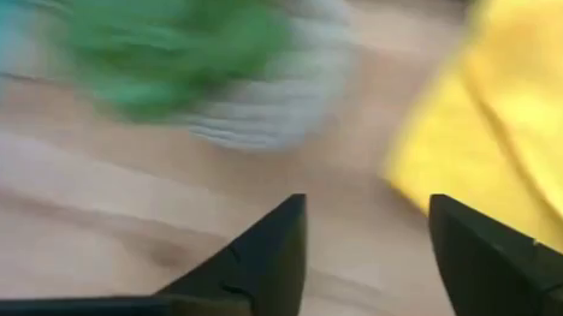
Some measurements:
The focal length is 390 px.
What's the lateral misalignment of the yellow towel at pixel column 550, row 129 relative to the jaws? A rough figure will do.

12 centimeters to the right, roughly.

Distance from the jaw tips to the yellow towel at pixel column 550, row 129 along the approach axis? A rough figure will do.

About 14 centimeters, forward only.

